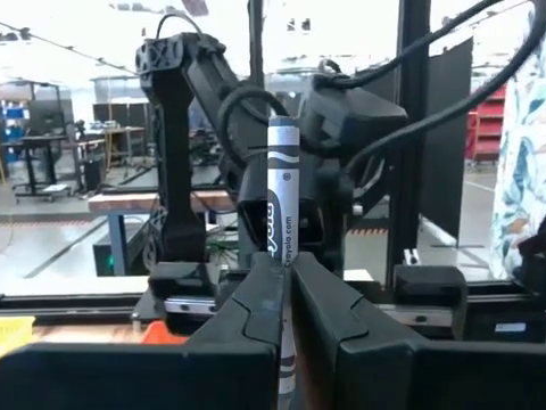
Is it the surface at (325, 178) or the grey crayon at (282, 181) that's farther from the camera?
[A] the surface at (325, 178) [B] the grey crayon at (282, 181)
A

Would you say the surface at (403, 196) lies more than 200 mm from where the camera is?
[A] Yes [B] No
A

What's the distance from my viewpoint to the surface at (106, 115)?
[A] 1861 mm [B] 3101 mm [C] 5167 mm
C

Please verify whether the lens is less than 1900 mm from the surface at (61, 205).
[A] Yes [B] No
B

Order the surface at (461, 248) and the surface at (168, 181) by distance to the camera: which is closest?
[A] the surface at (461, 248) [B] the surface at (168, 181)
B

